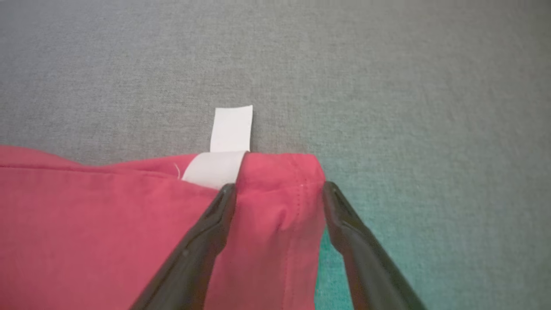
Relative to the camera, is the spot at pixel [132, 110] farther off than the spot at pixel [81, 216]?
yep
What is the depth value of the spot at pixel [277, 13] (centimetres)? Roughly is fine. Leave out the unit.
17
The spot at pixel [403, 119] is how far from the camera (centimetres)? Roughly is fine. Leave out the unit.
14
I want to know how far the spot at pixel [369, 183] is from the camera. (Unit: centimetres) Roughly is fine. Leave out the unit.
12
